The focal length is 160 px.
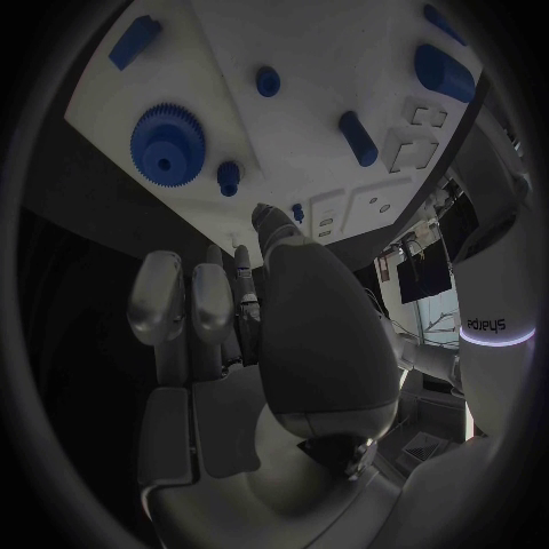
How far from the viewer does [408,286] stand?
1083mm

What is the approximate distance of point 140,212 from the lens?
0.467ft

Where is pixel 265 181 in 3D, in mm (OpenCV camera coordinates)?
(-6, -81, 157)

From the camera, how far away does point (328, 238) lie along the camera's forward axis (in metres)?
0.31

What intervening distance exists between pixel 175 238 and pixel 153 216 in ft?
0.17

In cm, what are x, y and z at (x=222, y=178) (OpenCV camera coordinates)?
(-4.4, -6.8, 12.4)

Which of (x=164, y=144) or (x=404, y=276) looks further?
(x=404, y=276)

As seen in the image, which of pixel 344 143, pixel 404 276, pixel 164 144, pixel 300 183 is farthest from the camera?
pixel 404 276

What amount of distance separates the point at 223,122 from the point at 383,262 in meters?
3.27

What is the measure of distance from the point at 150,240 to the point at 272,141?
8.25 inches

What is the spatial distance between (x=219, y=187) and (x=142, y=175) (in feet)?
0.26

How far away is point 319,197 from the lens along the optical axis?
0.19 m

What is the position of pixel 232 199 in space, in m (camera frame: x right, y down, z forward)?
(-0.045, -0.070, 0.171)

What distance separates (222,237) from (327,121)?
193mm

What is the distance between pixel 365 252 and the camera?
1.557 ft

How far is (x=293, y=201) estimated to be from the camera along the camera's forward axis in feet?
0.65

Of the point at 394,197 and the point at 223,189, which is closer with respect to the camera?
the point at 223,189

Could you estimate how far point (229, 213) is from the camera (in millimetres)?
191

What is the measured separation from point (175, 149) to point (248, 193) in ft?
0.32

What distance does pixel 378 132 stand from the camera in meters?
0.11

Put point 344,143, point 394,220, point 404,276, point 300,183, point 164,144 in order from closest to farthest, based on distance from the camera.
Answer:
point 164,144 → point 344,143 → point 300,183 → point 394,220 → point 404,276

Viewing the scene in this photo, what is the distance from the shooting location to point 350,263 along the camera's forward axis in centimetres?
55.4
